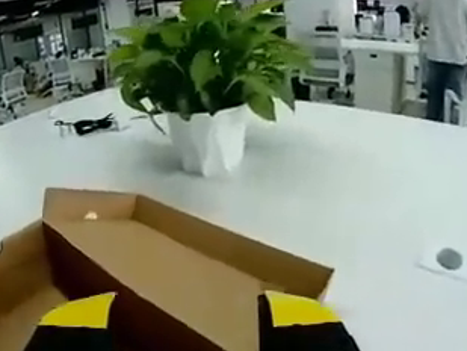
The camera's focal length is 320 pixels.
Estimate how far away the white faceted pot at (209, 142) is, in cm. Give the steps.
Actual span ≈ 13.3 cm
Opposite edges: (174, 146), (244, 139)
Span in the image = √((244 − 174)² + (146 − 139)²) = 70 px
Distance = focal length × actual span ÷ span in the image = 320 × 13.3 ÷ 70 = 60.8 cm
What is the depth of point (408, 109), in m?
2.874
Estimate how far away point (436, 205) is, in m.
0.392
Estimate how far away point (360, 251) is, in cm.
35.0
